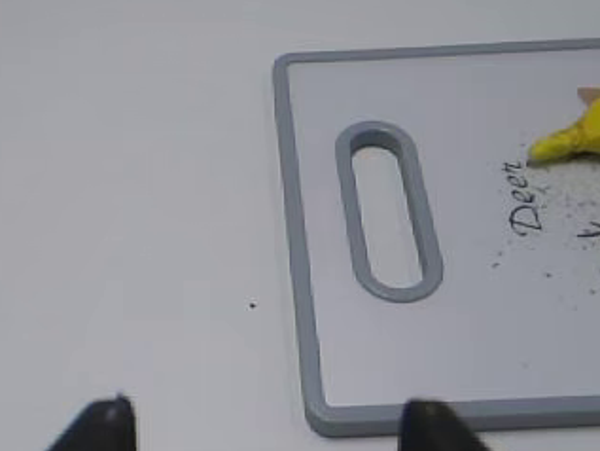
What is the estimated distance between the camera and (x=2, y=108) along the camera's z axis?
0.505 m

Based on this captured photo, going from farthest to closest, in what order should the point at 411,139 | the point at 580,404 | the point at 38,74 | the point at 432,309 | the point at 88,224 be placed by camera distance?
1. the point at 38,74
2. the point at 411,139
3. the point at 88,224
4. the point at 432,309
5. the point at 580,404

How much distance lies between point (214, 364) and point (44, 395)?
0.073 m

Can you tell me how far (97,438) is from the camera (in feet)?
0.336

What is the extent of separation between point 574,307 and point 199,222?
0.177 m

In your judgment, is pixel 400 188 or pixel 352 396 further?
pixel 400 188

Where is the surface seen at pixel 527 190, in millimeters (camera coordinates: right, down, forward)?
(111, -17, 462)

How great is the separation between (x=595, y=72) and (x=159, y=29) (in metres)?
0.249

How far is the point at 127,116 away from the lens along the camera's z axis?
50.1 cm

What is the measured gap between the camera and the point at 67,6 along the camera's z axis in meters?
0.564

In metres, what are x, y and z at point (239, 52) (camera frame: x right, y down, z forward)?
(-0.035, -0.100, 0.536)

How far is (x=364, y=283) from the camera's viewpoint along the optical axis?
422 millimetres

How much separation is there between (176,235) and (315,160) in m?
0.083

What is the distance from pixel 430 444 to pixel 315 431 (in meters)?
0.282

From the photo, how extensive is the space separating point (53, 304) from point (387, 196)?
16.9cm

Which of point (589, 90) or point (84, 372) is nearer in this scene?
point (84, 372)

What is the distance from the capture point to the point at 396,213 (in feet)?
1.490

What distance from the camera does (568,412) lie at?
38.2 centimetres

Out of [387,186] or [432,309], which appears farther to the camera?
[387,186]

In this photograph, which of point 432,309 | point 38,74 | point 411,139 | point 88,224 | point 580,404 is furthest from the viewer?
point 38,74

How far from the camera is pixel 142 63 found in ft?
1.736

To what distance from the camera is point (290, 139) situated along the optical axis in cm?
48.5

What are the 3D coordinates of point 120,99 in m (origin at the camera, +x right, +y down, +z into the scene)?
(-0.100, -0.070, 0.510)
